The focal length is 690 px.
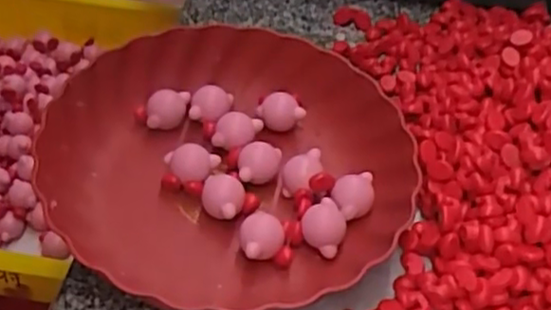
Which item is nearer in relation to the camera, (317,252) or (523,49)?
(317,252)

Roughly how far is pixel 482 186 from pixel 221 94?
19.5 centimetres

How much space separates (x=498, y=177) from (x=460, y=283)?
0.266 ft

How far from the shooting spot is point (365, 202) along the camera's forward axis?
1.535 feet

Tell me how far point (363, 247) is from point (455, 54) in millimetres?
205

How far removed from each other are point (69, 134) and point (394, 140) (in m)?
0.23

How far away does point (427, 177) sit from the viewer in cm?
48.0

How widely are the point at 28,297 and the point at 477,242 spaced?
442 mm

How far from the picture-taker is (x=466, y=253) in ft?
1.43

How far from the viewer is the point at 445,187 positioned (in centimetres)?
46.8

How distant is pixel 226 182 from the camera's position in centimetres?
45.4

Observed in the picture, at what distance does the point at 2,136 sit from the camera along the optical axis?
0.77 metres

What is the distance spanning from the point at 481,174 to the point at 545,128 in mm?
50

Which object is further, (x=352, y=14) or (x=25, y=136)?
(x=25, y=136)

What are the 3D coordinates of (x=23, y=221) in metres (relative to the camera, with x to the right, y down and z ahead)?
(-0.266, 0.070, 0.705)

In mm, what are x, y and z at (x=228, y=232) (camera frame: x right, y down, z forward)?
(-32, 52, 454)

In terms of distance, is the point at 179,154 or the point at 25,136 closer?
the point at 179,154

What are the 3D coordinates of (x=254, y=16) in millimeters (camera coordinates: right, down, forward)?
(-19, -124, 614)

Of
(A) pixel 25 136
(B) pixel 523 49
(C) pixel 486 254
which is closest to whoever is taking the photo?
(C) pixel 486 254

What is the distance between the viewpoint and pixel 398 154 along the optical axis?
48.1 centimetres

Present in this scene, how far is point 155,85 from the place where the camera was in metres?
0.51

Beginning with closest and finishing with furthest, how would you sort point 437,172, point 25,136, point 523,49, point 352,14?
1. point 437,172
2. point 523,49
3. point 352,14
4. point 25,136

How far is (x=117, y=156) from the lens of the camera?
487 millimetres
